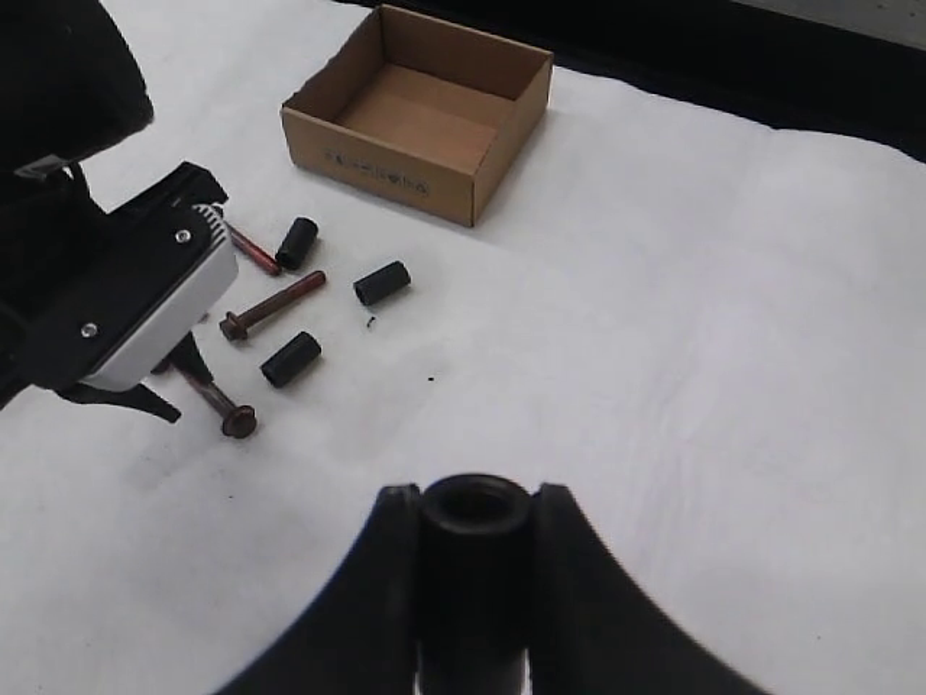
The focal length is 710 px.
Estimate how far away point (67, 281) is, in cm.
23.3
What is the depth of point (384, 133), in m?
0.51
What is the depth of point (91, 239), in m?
0.24
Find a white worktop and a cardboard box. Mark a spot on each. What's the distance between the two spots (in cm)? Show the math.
White worktop: at (724, 290), depth ≈ 45.0 cm
Cardboard box: at (384, 173), depth ≈ 46.8 cm
Gap in the image plane ≈ 23.1 cm
Depth gap = 46.8 - 45.0 = 1.8 cm
Straight-line distance = √(gap in the image plane² + depth gap²) = √(23.1² + 1.8²) = 23.2 cm
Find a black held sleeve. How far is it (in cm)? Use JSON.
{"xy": [473, 540], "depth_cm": 9.8}
